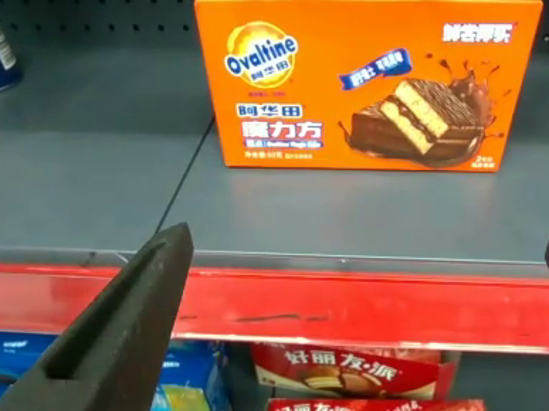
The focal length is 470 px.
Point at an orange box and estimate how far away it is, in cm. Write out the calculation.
Pixel: (370, 85)
Opposite edges: (209, 86), (521, 86)
Size in the image = 521 - 209 = 312 px
True size ≈ 18.4 cm
Depth = focal length * true size / size in the image = 470 * 18.4 / 312 = 27.7 cm
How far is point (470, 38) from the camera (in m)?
0.257
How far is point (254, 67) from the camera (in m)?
0.267
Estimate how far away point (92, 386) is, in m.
0.073
